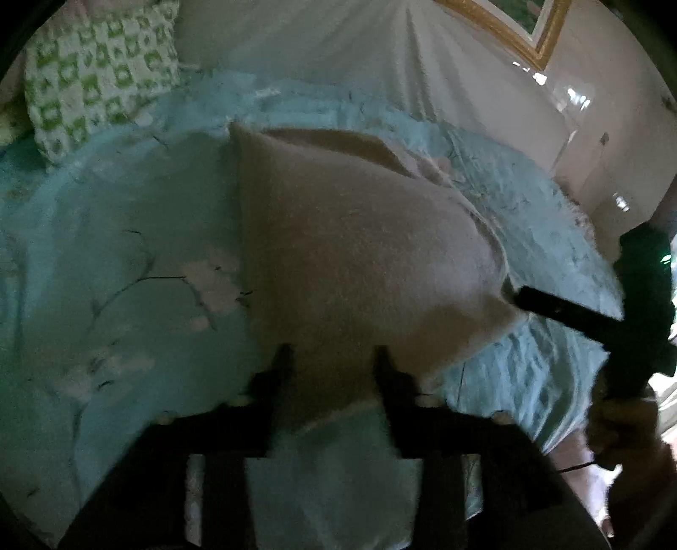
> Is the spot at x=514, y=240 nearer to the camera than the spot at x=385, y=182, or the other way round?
The spot at x=385, y=182 sits closer.
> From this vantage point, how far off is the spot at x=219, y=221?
I'd say 195 mm.
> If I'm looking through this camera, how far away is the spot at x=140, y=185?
That's 191 mm.
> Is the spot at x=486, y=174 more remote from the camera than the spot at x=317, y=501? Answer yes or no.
Yes.
